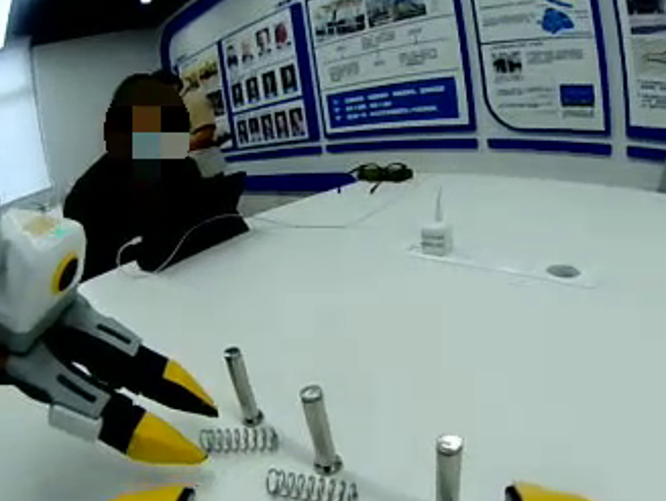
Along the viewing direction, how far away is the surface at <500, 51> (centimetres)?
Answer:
Close to 195.8 centimetres.
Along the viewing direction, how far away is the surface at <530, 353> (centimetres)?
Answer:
Close to 30.8 centimetres.
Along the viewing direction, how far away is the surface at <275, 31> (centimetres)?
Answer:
Close to 302.3 centimetres.
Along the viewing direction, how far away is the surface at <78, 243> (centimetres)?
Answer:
Close to 21.4 centimetres.
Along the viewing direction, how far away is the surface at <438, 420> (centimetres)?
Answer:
Close to 25.6 centimetres.
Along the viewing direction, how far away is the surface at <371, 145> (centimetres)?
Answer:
Close to 280.1 centimetres.
